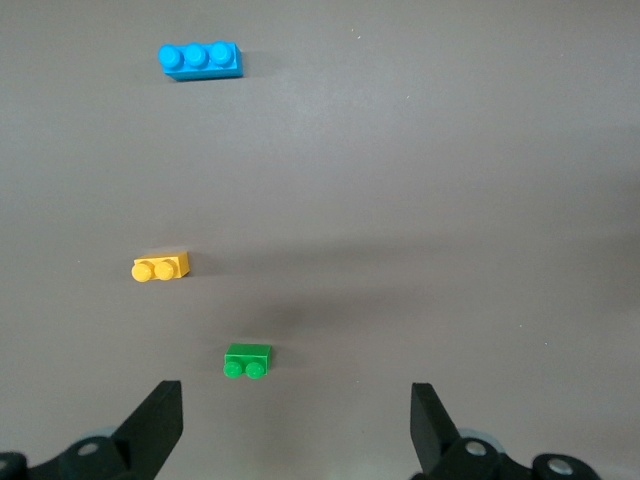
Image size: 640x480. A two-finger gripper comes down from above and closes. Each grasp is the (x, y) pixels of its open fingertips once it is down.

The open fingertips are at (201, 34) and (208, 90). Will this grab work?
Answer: Yes

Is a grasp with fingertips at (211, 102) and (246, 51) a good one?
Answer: No

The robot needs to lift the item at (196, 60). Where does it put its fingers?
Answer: [[202, 41], [207, 84]]

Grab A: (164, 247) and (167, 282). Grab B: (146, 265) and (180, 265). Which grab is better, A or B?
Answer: A

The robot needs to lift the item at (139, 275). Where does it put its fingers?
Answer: [[160, 248], [166, 282]]

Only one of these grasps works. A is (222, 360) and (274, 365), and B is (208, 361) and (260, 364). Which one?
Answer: A

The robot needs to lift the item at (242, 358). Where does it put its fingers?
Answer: [[245, 336], [254, 381]]

